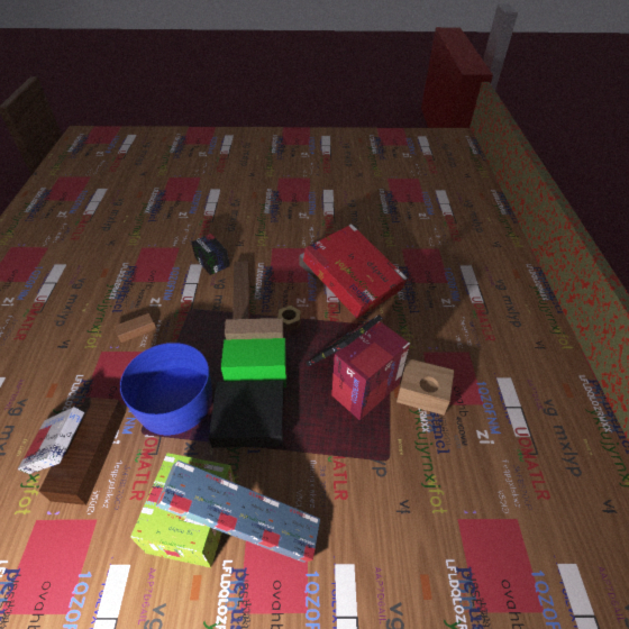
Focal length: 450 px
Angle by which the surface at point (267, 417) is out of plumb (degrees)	90 deg
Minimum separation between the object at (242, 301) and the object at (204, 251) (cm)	1.1 cm
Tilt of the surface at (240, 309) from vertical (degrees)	90 deg
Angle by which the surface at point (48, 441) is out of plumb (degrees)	53 deg
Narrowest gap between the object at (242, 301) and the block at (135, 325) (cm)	13.4 cm
